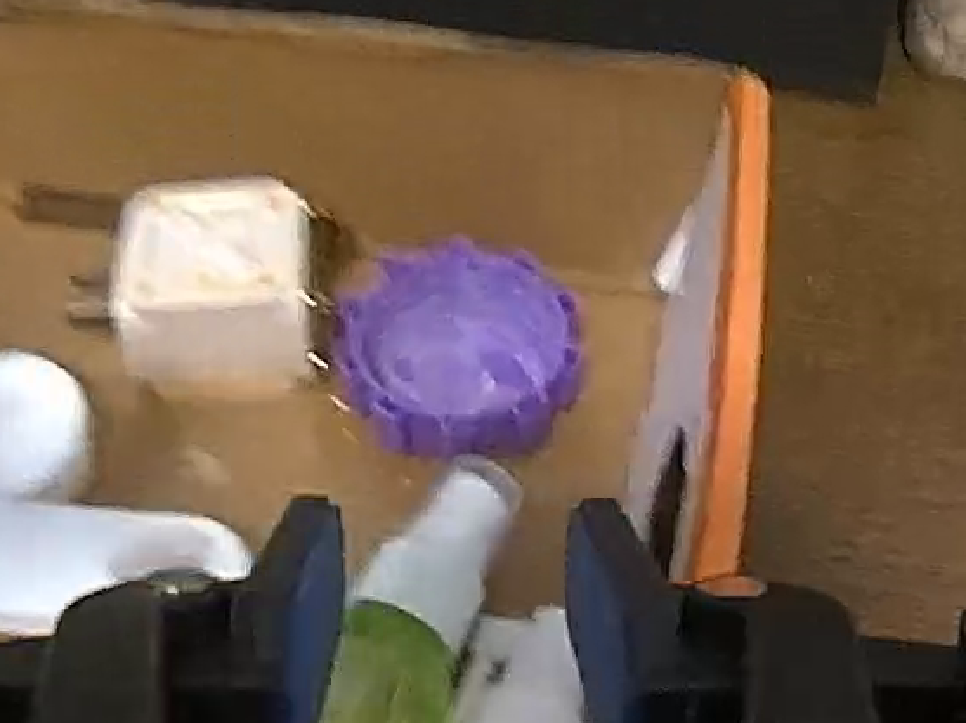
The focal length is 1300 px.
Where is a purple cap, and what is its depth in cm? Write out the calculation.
Position in the image: (455, 344)
Edge pixels: (329, 356), (582, 342)
Size in pixels = √((582 - 329)² + (356 - 342)²) = 253 px
True size ≈ 5.6 cm
Distance = focal length · true size / size in pixels = 1300 · 5.6 / 253 = 28.8 cm
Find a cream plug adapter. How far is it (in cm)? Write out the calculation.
Position in the image: (221, 283)
Edge pixels: (206, 183), (218, 399)
Size in pixels = √((218 - 206)² + (399 - 183)²) = 216 px
True size ≈ 5.1 cm
Distance = focal length · true size / size in pixels = 1300 · 5.1 / 216 = 30.7 cm
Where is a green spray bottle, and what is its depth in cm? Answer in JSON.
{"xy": [403, 638], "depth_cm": 22.1}
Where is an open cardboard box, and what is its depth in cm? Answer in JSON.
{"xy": [281, 84], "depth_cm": 30.6}
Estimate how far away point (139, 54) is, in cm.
31.0
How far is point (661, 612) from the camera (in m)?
0.104
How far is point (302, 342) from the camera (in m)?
0.288
